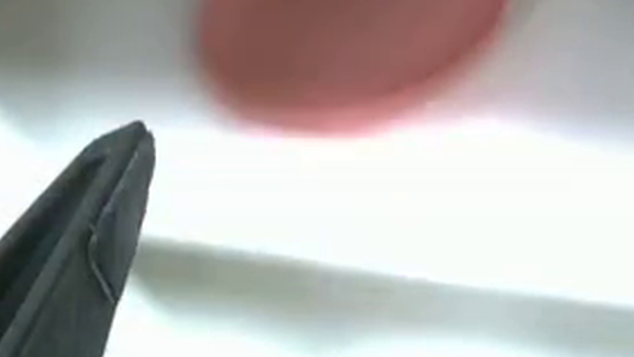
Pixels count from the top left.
Give the depth of the spot at pixel column 224, row 109 relative to the camera. Answer in a sentence.
The distance from the camera to the spot at pixel column 224, row 109 comes out to 35.7 centimeters.
depth from camera for the spot at pixel column 321, row 157
Answer in a sentence.
The camera is separated from the spot at pixel column 321, row 157 by 33.0 centimeters.
From where this photo was taken, how far away is the spot at pixel column 339, row 161? Answer in a sentence.
Relative to the camera, the spot at pixel column 339, row 161 sits at a depth of 32.7 centimeters.
What's the spatial distance between the spot at pixel column 560, row 267 and the spot at pixel column 224, row 109? Answer in a sentence.
The real-world distance between the spot at pixel column 560, row 267 and the spot at pixel column 224, row 109 is approximately 17.3 centimeters.
